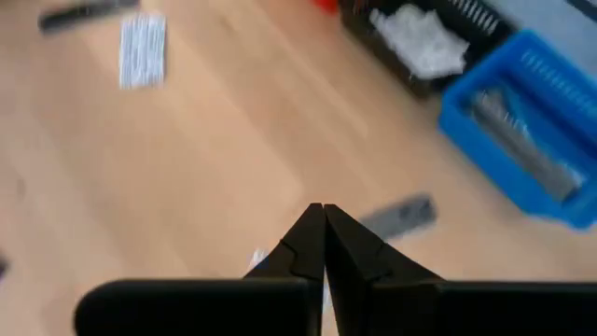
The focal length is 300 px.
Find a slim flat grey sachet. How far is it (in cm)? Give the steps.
Location: (397, 217)
Edge pixels: (392, 203), (404, 233)
Size in pixels = sqrt((404 - 392)**2 + (233 - 203)**2) = 32 px
Actual size ~ 3.0 cm
Distance = focal length * actual size / size in pixels = 300 * 3.0 / 32 = 28.1 cm
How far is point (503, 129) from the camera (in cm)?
31.0
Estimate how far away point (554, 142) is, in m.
0.307
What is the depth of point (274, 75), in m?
0.345
